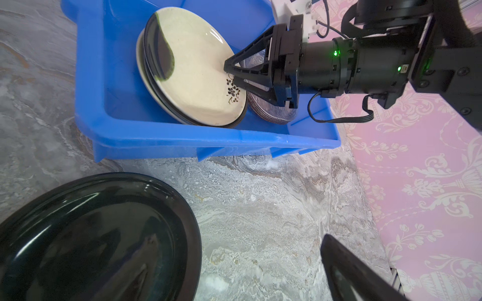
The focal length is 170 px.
Is it the black plate at (104, 239) or the blue plastic bin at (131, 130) that's closer to the gripper fingers?
blue plastic bin
How far to go forward till I'm level with the cream plate at (193, 80) (centimetres)? Just the number.
17.9
in gripper-cam coordinates, is the cream plate at (193, 80) an up move or a down move?
up
Do I correct left or right to get aligned with the cream plate at (193, 80)?
left
